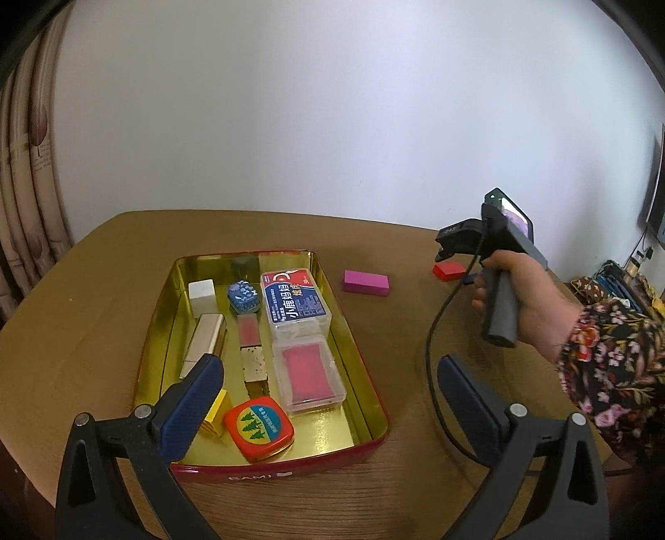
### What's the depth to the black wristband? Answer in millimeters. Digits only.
not found

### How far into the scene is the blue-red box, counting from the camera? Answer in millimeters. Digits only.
249

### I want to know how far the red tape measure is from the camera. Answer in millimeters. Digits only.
167

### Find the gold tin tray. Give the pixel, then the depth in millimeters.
(366,399), 191 millimeters

